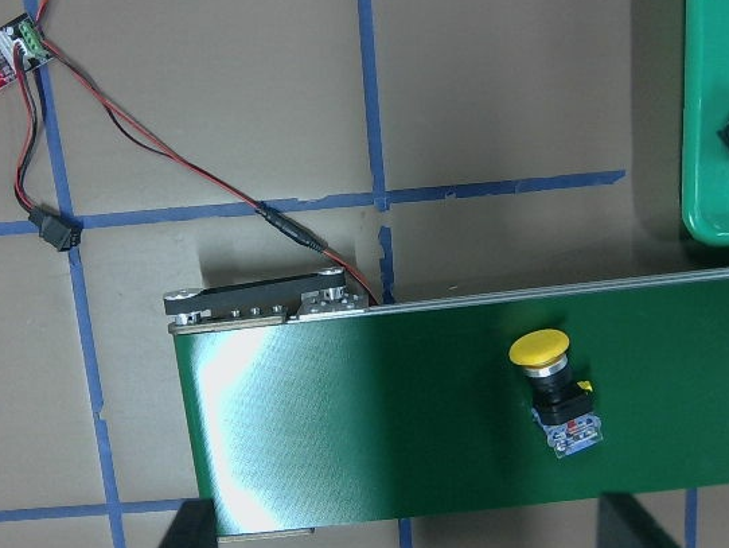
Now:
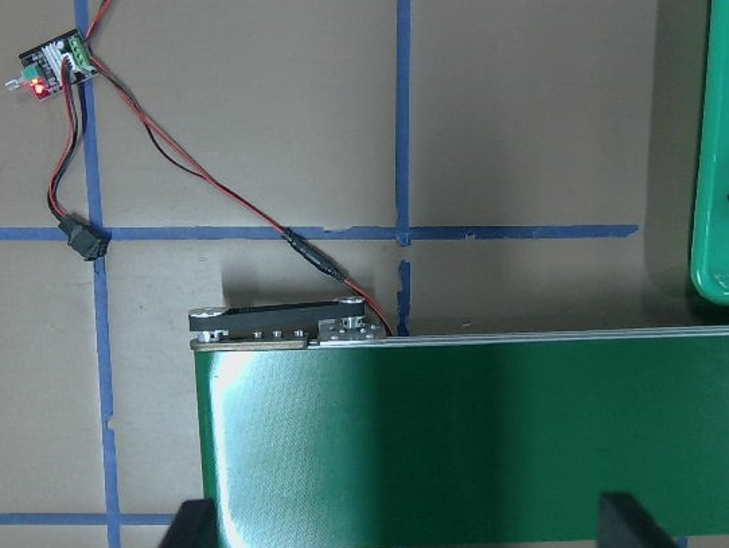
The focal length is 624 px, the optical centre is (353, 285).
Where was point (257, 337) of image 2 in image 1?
[235, 315]
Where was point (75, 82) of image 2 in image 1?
[30, 69]
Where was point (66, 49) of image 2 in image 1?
[17, 34]
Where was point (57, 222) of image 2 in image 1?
[26, 215]
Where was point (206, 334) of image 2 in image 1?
[183, 317]
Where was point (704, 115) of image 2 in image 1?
[686, 47]
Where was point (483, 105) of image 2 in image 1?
[453, 57]
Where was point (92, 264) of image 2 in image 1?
[66, 255]
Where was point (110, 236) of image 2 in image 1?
[83, 224]
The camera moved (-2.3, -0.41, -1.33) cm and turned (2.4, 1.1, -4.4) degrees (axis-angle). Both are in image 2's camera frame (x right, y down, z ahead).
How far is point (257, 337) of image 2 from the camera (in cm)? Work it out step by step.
Match in image 1: (235, 315)
Lens distortion: small
With the camera's turn undone = (235, 315) rotated by (-2.4, -1.1, 4.4) degrees = (219, 332)
Shift in x = 219 - 257 = -38 px
Pixels from centre = 219 - 353 = -134 px
Depth = (focal length × move right - pixels from centre × move ahead) / shift = (624 × (-2.3) - (-134) × (-1.33)) / (-38) = (-1435.2 - 178.22) / (-38) = -1613.42 / (-38) = 42.5 cm
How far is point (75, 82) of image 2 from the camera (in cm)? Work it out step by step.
Match in image 1: (30, 69)
Lens distortion: small
With the camera's turn undone = (30, 69) rotated by (-2.4, -1.1, 4.4) degrees = (36, 72)
Shift in x = 36 - 75 = -39 px
Pixels from centre = 36 - 353 = -317 px
Depth = (focal length × move right - pixels from centre × move ahead) / shift = (624 × (-2.3) - (-317) × (-1.33)) / (-39) = (-1435.2 - 421.61) / (-39) = -1856.81 / (-39) = 47.6 cm
